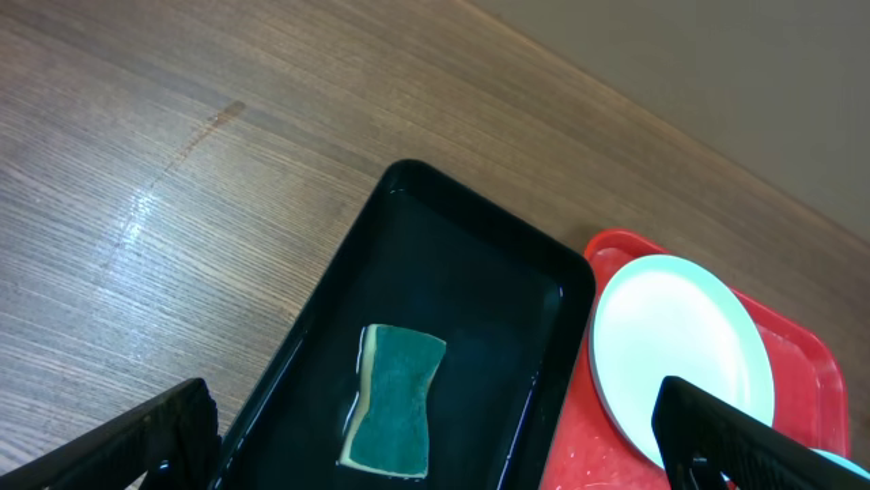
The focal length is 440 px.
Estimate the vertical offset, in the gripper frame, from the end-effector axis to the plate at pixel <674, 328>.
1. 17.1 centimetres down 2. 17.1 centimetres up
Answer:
1
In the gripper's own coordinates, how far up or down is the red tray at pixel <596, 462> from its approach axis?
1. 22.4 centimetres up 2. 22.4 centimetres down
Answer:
2
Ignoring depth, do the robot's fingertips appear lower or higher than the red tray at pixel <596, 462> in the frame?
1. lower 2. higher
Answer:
2
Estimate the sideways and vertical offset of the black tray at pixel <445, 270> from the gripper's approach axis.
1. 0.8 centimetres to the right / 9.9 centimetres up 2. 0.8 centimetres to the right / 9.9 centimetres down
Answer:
2
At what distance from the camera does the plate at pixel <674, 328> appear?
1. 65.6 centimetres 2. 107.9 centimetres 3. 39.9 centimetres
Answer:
3
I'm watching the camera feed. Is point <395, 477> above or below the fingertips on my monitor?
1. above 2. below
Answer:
2
